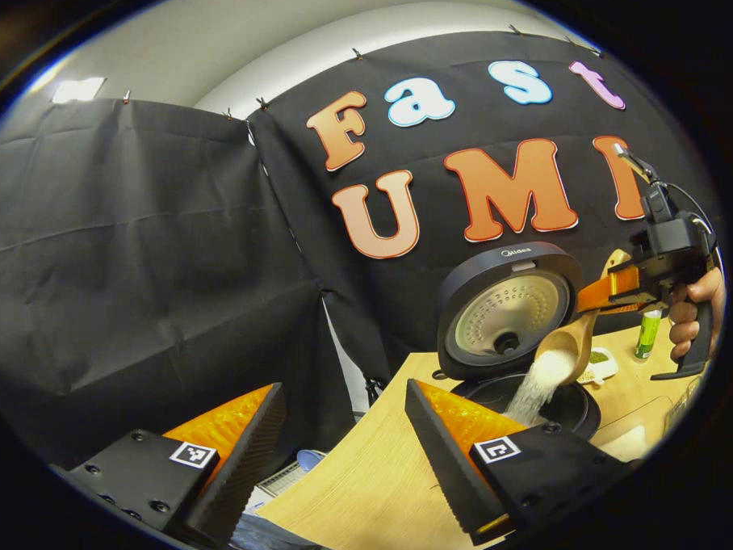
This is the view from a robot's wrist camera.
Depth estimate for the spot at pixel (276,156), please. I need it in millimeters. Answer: About 997 millimeters.
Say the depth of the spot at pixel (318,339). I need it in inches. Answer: About 41.9 inches.
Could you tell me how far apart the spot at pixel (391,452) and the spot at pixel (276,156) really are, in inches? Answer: About 49.8 inches.
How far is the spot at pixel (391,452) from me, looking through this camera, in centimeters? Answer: About 42.1 centimeters.
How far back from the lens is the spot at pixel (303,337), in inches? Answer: About 38.3 inches.
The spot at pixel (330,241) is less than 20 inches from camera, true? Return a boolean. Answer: False
